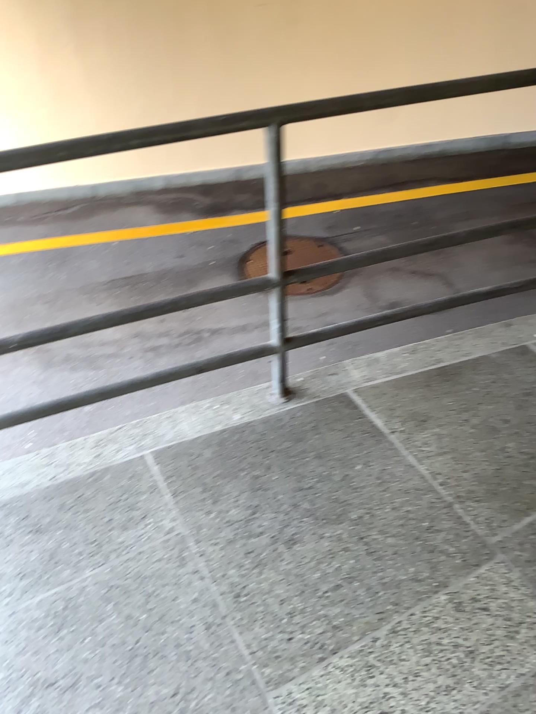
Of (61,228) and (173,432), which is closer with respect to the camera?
(173,432)

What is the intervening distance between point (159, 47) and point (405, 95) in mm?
3569

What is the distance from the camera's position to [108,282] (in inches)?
165

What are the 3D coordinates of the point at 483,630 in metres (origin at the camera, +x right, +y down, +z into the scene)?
(0.50, 0.66, 1.38)

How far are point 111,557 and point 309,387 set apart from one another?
85cm

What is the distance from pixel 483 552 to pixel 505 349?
0.82 m

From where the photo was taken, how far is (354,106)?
144 cm

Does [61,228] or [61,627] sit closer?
[61,627]

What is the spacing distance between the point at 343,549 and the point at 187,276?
2958 millimetres

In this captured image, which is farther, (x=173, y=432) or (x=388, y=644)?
(x=173, y=432)

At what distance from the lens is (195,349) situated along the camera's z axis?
346cm

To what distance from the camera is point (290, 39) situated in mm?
4777

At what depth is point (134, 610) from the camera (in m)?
1.45

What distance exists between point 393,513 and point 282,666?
507mm

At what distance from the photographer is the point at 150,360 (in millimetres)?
3424

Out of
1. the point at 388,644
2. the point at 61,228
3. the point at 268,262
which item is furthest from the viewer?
the point at 61,228

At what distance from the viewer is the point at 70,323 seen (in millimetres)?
1526

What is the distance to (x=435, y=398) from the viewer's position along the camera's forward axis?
6.38 feet

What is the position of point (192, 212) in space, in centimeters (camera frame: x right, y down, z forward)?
(-63, -116, 498)

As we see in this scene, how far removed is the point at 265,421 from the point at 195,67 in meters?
3.70

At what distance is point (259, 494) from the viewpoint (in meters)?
1.70

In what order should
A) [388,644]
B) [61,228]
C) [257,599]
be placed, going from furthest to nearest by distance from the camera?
[61,228], [257,599], [388,644]

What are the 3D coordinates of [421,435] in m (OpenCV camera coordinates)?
(0.48, 0.27, 1.83)
